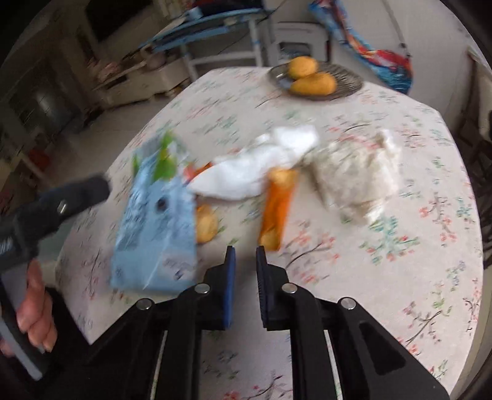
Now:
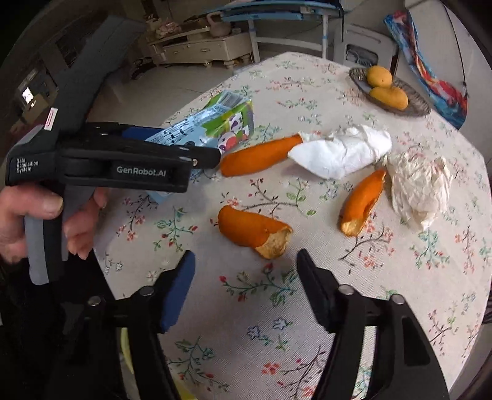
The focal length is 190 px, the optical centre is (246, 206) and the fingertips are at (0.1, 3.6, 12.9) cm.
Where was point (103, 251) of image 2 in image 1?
[76, 313]
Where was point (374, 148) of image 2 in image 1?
[292, 149]
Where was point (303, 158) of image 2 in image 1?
[207, 186]
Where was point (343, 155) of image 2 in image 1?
[253, 168]
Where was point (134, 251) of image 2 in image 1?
[97, 308]
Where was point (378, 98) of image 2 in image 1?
[299, 90]
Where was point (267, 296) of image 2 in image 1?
[206, 333]
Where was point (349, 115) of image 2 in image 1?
[269, 121]
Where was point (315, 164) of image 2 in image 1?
[222, 188]
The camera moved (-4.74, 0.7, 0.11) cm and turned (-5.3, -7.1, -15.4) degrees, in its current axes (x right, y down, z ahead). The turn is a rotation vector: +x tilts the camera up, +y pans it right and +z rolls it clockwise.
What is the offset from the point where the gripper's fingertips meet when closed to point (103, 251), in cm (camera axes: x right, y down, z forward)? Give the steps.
Same point in image 1: (76, 313)
Lens distortion: too large to triangulate
Depth ~ 14.5 cm
Right of the camera ~ -14.2 cm
Down from the camera ~ 4.5 cm
From the fingertips = (right, down, depth) - fingertips = (-14.2, 4.5, 14.5) - (0.1, 3.6, 12.9) = (-14.3, 0.9, 1.6) cm
Would the fingertips close on that exact spot? no
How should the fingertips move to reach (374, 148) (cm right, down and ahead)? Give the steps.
Same point in image 1: (292, 149)
Lens distortion: too large to triangulate
Depth ~ 13.3 cm
Right of the camera ~ 11.3 cm
Down from the camera ~ -5.1 cm
From the fingertips = (right, down, depth) - fingertips = (11.3, -5.1, 13.3) - (0.1, 3.6, 12.9) = (11.2, -8.7, 0.4) cm
Would the fingertips close on that exact spot? no
